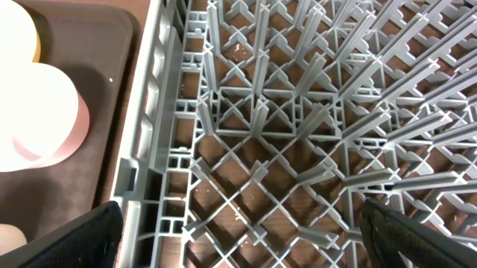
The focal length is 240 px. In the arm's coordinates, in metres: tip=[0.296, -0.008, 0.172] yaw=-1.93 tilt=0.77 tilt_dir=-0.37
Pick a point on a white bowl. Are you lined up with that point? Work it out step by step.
White bowl: at (37, 112)
Where the gripper would land if lowered straight down: (234, 219)
Offset right in the picture ≈ -0.243 m
Offset up in the picture ≈ 0.121 m
Picture right, in the arm's axes = (cos(yaw), sin(yaw)) = (cos(-1.93), sin(-1.93)) = (-0.352, -0.936)
Picture up, in the arm's axes = (-sin(yaw), cos(yaw)) = (0.936, -0.352)
Move = offset right * picture right + offset up * picture up = -0.243 * (-0.352, -0.936) + 0.121 * (0.936, -0.352) = (0.199, 0.185) m
New position = tip + move = (0.296, -0.008) + (0.199, 0.185) = (0.495, 0.177) m
Length of the move = sqrt(0.199^2 + 0.185^2) = 0.272 m
Lined up (within 0.02 m)? 0.272 >= 0.02, so no
